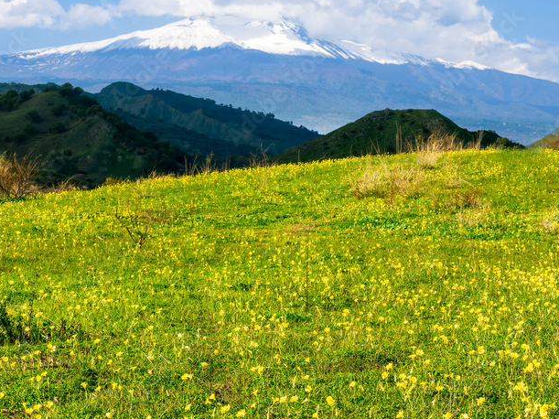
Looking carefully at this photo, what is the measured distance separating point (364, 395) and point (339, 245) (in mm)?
7531

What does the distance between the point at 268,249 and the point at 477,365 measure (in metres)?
6.86

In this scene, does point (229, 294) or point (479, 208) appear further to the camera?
point (479, 208)

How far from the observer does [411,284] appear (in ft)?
31.8

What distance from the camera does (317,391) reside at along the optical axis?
542cm

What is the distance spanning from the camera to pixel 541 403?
5199 mm

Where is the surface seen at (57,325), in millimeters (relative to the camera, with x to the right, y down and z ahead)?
(-2885, 1503, 6782)

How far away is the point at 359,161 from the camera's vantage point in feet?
84.7

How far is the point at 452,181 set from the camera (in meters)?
20.3

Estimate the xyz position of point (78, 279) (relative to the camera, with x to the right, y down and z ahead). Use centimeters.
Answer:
(-363, 126, 951)

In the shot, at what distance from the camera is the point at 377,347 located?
6.60 m

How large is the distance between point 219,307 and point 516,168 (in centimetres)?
1855

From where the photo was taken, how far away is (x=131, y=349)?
6.31 metres

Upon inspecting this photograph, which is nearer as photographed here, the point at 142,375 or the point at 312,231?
the point at 142,375

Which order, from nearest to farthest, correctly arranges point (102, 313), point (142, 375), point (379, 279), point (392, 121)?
1. point (142, 375)
2. point (102, 313)
3. point (379, 279)
4. point (392, 121)

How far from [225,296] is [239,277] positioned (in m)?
1.25

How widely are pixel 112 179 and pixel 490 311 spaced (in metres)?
21.8

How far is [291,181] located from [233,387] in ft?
55.9

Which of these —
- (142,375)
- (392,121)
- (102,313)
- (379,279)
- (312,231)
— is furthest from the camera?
(392,121)

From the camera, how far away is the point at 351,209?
17.3 metres

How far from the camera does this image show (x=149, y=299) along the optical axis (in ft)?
27.2

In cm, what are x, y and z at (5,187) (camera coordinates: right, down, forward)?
(-1102, -92, 2102)
